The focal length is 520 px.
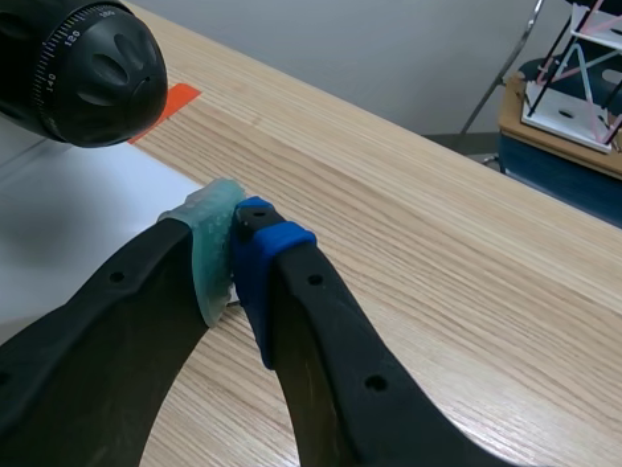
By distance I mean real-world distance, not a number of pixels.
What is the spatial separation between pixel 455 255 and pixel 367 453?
0.272 meters

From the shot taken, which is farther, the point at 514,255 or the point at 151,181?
the point at 514,255

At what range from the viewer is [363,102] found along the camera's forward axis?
130.2 centimetres

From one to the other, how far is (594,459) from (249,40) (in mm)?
1118

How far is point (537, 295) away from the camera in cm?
31.0

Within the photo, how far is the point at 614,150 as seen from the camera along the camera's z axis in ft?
3.088

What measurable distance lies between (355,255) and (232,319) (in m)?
0.083

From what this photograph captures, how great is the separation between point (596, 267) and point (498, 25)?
95.5 cm

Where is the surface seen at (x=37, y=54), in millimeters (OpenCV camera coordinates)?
(-83, -54, 150)

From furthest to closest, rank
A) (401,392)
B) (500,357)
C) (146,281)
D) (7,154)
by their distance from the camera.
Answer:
(500,357)
(7,154)
(146,281)
(401,392)

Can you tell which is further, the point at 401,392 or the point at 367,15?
the point at 367,15

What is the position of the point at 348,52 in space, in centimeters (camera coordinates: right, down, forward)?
(8.8, -42.8, 120.9)

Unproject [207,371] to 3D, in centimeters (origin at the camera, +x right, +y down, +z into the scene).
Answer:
(-4.9, 6.4, 24.2)

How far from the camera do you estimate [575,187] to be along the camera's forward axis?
0.903 metres

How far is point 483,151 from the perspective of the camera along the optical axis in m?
1.279

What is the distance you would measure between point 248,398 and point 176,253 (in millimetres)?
156

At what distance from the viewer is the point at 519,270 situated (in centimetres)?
32.0

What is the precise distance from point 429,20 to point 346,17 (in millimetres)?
184

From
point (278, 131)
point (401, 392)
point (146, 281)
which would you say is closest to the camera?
point (401, 392)

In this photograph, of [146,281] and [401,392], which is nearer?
[401,392]

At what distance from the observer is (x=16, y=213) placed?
0.203m

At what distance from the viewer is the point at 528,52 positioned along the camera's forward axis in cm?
115.2

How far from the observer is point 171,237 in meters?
0.100
